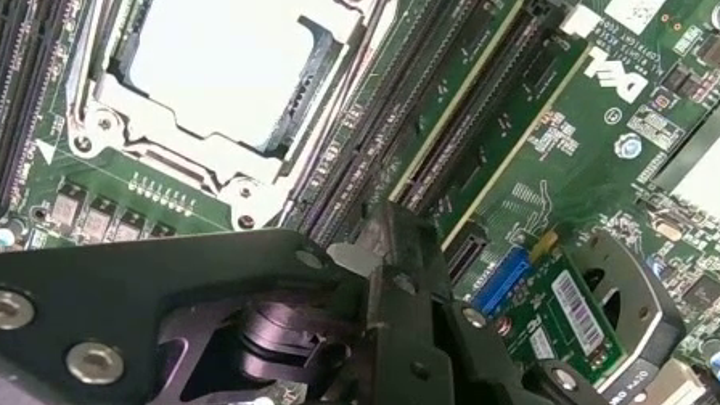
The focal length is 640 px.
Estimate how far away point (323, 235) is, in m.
0.214
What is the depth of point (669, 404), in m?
0.234
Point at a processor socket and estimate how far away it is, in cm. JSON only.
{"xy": [241, 31], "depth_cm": 17.4}
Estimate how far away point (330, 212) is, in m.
0.210
